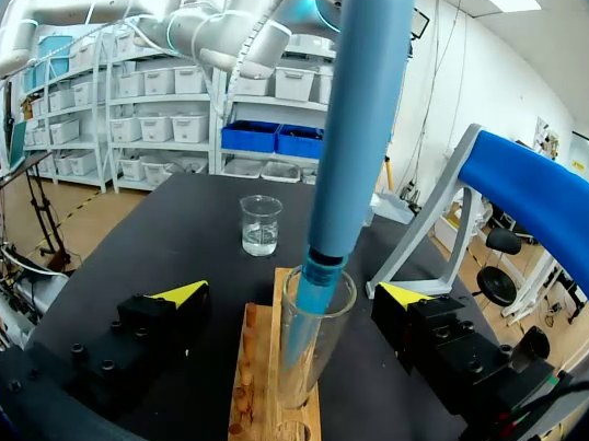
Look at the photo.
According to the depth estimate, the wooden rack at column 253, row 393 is 0.17 m from the camera.
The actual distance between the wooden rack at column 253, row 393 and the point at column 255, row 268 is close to 0.20 m.
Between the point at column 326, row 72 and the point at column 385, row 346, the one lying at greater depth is the point at column 326, row 72.
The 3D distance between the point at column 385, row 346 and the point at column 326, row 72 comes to 1.62 m.
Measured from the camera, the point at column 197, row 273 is 0.32 m away.
